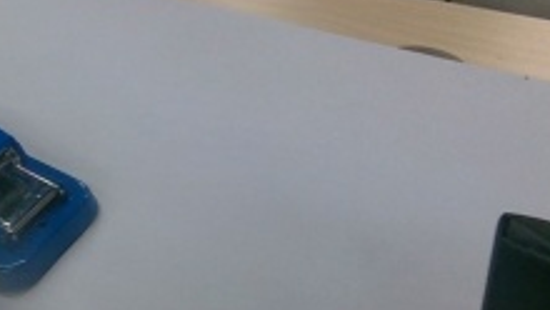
### Can you tell how far the surface at <36, 151> is from the camera? A rough figure will do.
218 mm

### What's the depth to the surface at <241, 188>? A rough figure will do.
208 mm

### What distance is the surface at <66, 256> from the camera at? A rough figure will do.
178 mm

### How far away from the viewer does the surface at <386, 61> sit? A rough figure will do.
278 mm

### How far are the surface at <66, 256> and the surface at <386, 61> from each other? A rough figure will do.
178 mm

### How far off is the surface at <241, 188> from the surface at <36, 151>? A rough figure will do.
89 mm

### Checking: how far is the surface at <38, 121> from the surface at <496, 136>? A rough figure will do.
195 mm

